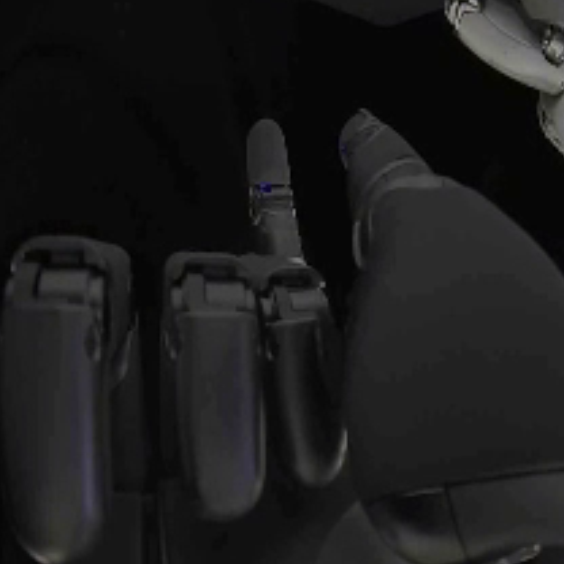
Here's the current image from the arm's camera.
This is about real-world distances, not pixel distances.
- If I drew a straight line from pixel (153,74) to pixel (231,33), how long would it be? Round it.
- 21 cm
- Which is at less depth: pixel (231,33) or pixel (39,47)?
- pixel (39,47)
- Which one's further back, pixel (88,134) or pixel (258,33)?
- pixel (258,33)
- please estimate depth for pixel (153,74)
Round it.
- 73 cm
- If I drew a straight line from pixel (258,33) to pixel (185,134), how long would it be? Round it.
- 28 cm
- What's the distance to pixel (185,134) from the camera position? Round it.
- 78 cm
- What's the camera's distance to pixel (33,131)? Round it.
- 64 cm
